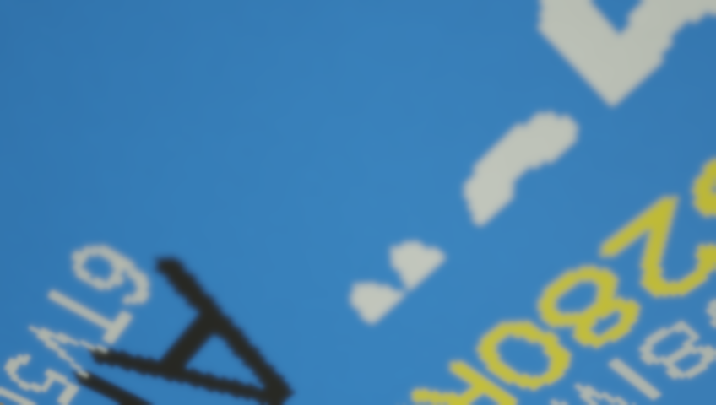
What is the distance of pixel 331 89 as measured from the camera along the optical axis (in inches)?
0.56

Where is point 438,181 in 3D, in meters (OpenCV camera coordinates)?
(0.003, -0.001, 0.016)

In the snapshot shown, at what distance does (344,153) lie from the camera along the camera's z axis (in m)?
0.015

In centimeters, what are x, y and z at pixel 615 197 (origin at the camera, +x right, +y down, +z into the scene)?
(1.0, 0.0, 1.6)

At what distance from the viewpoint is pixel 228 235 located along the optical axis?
0.055ft

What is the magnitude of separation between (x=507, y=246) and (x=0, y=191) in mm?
21

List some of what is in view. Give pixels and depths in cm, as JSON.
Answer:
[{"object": "box", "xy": [358, 202], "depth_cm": 1.6}]

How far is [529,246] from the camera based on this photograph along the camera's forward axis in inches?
0.66

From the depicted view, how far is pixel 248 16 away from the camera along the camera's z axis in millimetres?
13

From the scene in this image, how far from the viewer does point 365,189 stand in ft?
0.052

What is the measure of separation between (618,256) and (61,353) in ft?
0.088

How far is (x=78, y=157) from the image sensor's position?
0.015 meters

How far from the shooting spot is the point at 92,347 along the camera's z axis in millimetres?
20
